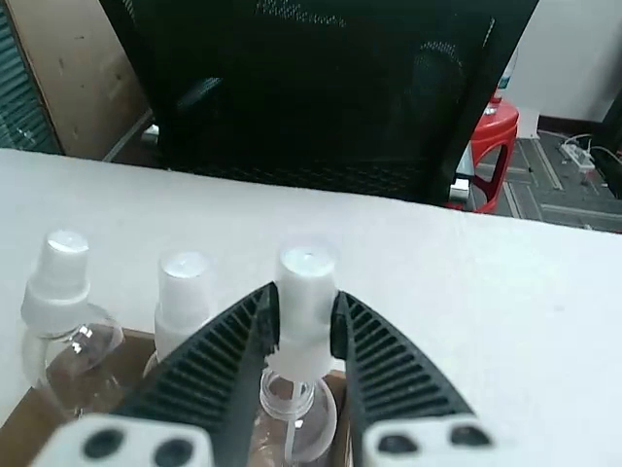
How distant is the open bottle located at [294, 409] from the point at [283, 48]?
(A) 218.4 cm (B) 74.7 cm (C) 43.7 cm (D) 127.7 cm
C
Hey, which is nearer the camera, the point at [45, 40] or the capped bottles located at [57, 292]?
(A) the capped bottles located at [57, 292] (B) the point at [45, 40]
A
For the point at [283, 48] and the open bottle located at [294, 409], how much farther from the camera is the first?
(A) 33.1 cm (B) 19.2 cm (C) 57.2 cm
A
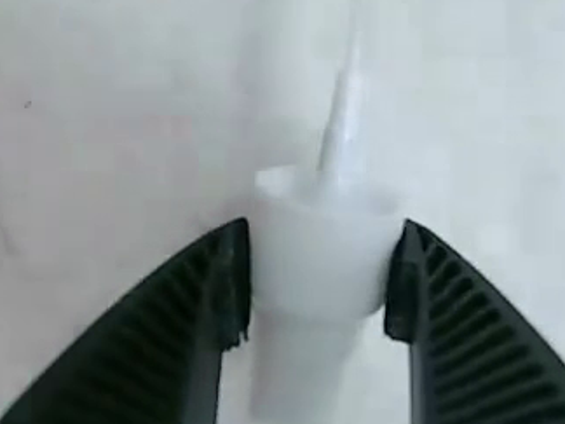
How distant is the point at [497, 46] from the point at [424, 246]?
(A) 16.3 cm (B) 8.8 cm (C) 2.6 cm (D) 4.7 cm
D
Hey, which is nearer the camera, the point at [375, 105] or the point at [424, 246]?
(A) the point at [424, 246] (B) the point at [375, 105]
A
